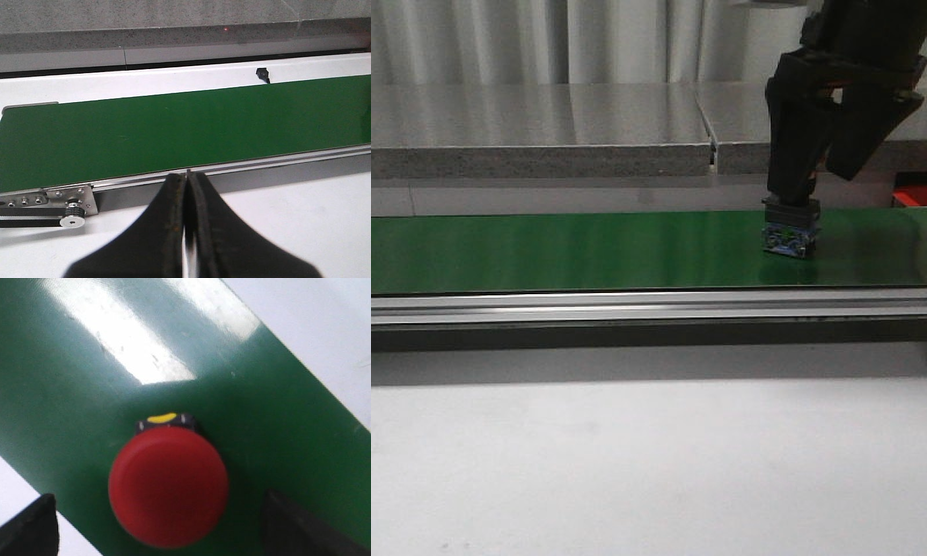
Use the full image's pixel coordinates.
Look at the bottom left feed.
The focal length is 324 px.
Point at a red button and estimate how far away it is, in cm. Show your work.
Position in the image: (168, 486)
Edges: (132, 437), (204, 536)
Apparent span = √((204 - 132)² + (536 - 437)²) = 122 px
Physical span ≈ 4.3 cm
Distance from the camera = focal length × physical span / apparent span = 324 × 4.3 / 122 = 11.4 cm
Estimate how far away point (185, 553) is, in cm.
18.1
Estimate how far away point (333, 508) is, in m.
0.17
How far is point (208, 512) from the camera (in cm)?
11.2
